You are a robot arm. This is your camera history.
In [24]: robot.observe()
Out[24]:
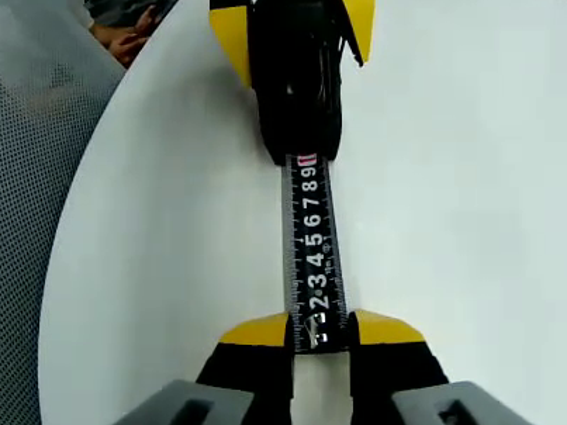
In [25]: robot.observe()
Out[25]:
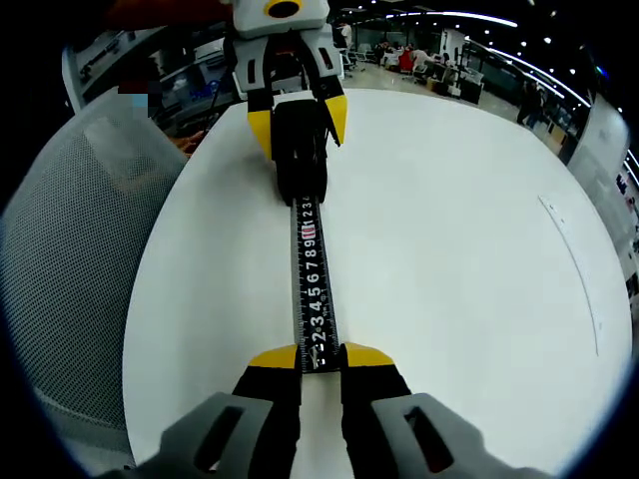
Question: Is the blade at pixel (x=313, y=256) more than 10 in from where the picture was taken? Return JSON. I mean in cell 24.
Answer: {"value": false}

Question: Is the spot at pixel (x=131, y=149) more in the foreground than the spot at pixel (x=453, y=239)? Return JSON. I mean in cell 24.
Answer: {"value": false}

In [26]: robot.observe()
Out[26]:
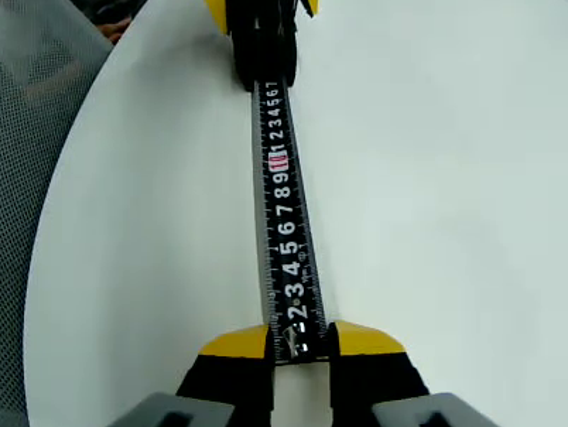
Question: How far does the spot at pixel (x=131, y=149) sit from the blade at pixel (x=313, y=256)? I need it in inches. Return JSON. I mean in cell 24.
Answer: {"value_in": 6.3}

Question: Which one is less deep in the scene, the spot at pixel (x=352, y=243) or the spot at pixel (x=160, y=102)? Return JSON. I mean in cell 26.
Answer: {"value": "spot at pixel (x=352, y=243)"}

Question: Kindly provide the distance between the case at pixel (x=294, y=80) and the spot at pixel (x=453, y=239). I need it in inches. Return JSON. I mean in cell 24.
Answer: {"value_in": 4.5}

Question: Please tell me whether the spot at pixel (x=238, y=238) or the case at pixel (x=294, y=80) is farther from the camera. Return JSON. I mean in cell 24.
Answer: {"value": "spot at pixel (x=238, y=238)"}

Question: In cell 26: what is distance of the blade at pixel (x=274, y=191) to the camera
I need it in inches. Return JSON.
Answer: {"value_in": 6.1}

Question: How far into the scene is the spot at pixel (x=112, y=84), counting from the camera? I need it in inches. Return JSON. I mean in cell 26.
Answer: {"value_in": 9.5}

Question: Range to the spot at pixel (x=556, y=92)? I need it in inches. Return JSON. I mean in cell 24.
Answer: {"value_in": 6.8}

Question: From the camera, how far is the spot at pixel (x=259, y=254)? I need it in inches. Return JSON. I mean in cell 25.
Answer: {"value_in": 6.6}

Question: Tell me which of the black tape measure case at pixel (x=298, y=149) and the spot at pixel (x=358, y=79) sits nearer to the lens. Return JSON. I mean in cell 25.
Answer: {"value": "black tape measure case at pixel (x=298, y=149)"}

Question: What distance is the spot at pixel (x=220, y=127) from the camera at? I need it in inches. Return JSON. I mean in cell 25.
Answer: {"value_in": 13.4}

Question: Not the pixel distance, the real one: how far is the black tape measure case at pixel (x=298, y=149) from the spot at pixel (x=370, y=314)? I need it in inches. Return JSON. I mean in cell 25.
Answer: {"value_in": 5.3}

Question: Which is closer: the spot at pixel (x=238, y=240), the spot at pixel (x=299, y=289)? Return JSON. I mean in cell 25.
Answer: {"value": "spot at pixel (x=299, y=289)"}

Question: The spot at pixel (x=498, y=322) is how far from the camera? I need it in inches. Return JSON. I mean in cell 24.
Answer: {"value_in": 4.4}

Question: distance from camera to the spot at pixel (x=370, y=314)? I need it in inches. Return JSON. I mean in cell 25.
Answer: {"value_in": 5.4}

